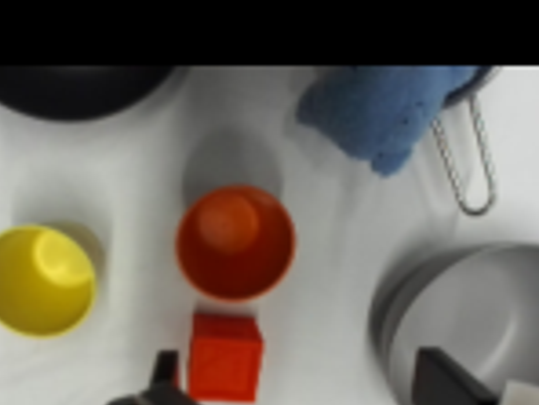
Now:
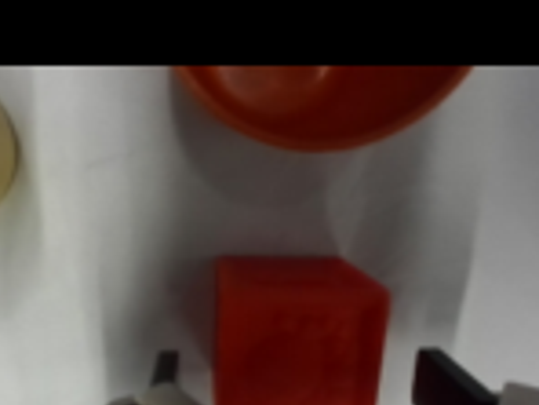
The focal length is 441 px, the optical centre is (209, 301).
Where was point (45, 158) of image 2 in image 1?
[115, 265]
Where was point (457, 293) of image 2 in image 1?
[308, 336]
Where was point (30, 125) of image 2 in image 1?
[109, 250]
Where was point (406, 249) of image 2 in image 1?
[283, 315]
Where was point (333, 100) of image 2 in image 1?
[248, 253]
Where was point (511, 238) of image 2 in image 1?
[333, 312]
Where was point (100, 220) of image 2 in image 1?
[138, 294]
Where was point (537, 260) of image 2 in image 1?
[346, 323]
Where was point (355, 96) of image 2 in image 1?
[254, 258]
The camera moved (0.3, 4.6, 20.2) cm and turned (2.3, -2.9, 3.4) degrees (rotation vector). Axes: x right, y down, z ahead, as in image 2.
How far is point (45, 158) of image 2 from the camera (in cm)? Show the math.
Same point in image 1: (115, 265)
Lens distortion: small
With the camera's turn undone = (115, 265) rotated by (-2.3, 2.9, -3.4) degrees = (137, 288)
Disparity in y = 288 - 158 = 130 px
Pixels from centre = 288 - 301 = -13 px
Depth = (focal length * move down - pixels from centre * move ahead) / disparity = (441 * 4.6 - (-13) * 20.2) / 130 = (2028.6 - (-262.6)) / 130 = 2291.2 / 130 = 17.6 cm
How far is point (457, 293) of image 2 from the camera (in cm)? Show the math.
Same point in image 1: (308, 336)
Lens distortion: small
With the camera's turn undone = (308, 336) rotated by (-2.3, 2.9, -3.4) degrees = (335, 348)
Disparity in x = 335 - 457 = -122 px
Pixels from centre = 335 - 209 = 126 px
Depth = (focal length * move right - pixels from centre * move ahead) / disparity = (441 * 0.3 - 126 * 20.2) / (-122) = (132.3 - 2545.2) / (-122) = -2412.9 / (-122) = 19.8 cm
